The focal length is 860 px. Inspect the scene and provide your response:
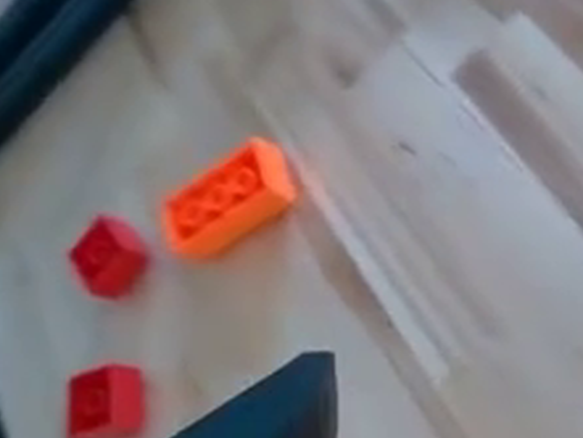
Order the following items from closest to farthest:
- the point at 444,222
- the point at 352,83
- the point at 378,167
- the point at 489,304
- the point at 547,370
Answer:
the point at 547,370 → the point at 489,304 → the point at 444,222 → the point at 378,167 → the point at 352,83

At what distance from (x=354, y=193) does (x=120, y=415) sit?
0.516ft

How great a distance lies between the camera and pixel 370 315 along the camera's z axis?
15.02 inches

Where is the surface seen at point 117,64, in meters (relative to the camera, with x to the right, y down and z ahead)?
(-0.103, -0.095, 0.559)

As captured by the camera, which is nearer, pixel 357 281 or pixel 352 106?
pixel 357 281

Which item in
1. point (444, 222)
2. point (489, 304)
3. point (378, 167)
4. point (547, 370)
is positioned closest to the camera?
point (547, 370)

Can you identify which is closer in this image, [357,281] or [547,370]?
[547,370]

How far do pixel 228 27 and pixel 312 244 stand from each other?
157 millimetres

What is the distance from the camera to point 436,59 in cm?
40.4

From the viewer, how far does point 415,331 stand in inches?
14.34

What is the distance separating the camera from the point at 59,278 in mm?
526

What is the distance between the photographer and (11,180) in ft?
1.93

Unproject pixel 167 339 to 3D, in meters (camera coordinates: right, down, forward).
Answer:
(-0.061, 0.061, 0.456)

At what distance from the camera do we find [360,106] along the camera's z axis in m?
0.42

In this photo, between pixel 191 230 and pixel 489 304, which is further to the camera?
pixel 191 230

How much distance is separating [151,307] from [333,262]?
11.6 centimetres

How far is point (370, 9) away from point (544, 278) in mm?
179

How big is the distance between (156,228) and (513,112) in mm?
213

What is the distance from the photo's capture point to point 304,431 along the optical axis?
8.8cm

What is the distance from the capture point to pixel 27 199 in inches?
22.51

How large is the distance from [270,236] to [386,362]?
0.323 ft

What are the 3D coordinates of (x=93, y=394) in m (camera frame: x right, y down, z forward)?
(-0.094, 0.086, 0.444)

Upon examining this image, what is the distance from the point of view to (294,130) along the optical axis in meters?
0.45
